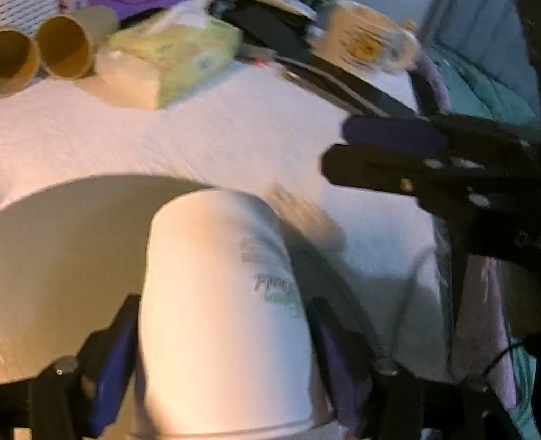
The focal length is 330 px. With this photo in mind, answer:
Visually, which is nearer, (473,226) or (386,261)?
(473,226)

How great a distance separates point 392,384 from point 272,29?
41.1 centimetres

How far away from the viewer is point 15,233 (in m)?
0.161

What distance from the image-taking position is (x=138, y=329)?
88 mm

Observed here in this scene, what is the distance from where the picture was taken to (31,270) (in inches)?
6.00

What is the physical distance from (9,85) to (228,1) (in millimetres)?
316

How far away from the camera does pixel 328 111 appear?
1.059 ft

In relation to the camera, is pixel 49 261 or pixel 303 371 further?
pixel 49 261

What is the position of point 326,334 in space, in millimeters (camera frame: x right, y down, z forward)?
(17, 33, 89)

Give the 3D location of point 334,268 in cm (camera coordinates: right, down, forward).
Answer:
(4.4, 3.3, 21.6)

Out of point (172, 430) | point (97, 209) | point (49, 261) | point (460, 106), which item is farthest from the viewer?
point (460, 106)

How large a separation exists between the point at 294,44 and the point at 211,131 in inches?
7.90

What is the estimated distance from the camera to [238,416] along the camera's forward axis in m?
0.068

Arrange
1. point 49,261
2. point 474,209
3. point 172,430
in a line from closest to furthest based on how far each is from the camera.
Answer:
1. point 172,430
2. point 474,209
3. point 49,261

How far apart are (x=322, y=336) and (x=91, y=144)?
8.82 inches

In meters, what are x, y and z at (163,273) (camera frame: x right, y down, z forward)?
(-0.031, 0.016, 0.090)

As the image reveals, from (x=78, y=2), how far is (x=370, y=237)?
43.7 cm

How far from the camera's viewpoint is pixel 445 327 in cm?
21.7

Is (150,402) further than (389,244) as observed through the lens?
No

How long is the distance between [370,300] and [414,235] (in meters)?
0.085

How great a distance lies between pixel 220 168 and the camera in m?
0.241

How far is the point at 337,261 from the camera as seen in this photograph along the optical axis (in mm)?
222

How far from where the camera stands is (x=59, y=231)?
0.172 metres
